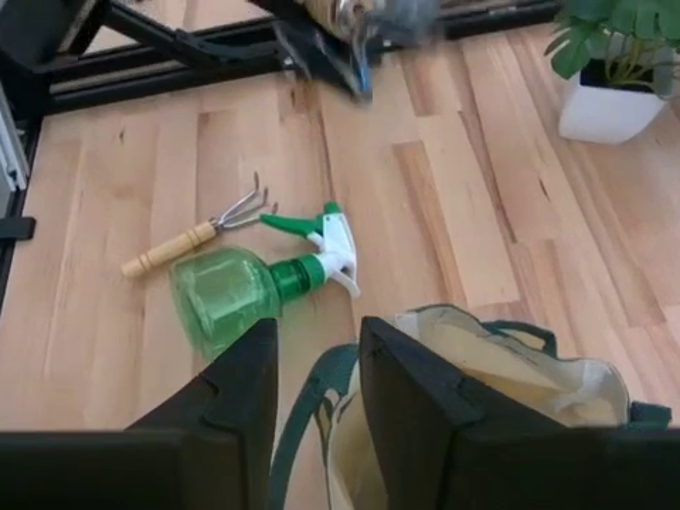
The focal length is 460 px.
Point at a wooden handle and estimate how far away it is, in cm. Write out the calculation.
Pixel: (186, 241)
Edge pixels: (124, 273), (214, 228)
Size in the image = sqrt((214 - 124)**2 + (273 - 228)**2) = 101 px
True size ~ 9.1 cm
Distance from the camera = focal length * true size / size in the image = 460 * 9.1 / 101 = 41.4 cm
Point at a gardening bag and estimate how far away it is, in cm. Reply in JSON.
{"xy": [500, 352], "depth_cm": 22.6}
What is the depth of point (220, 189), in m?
0.467
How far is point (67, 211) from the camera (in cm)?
48.8
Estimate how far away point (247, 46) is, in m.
0.549
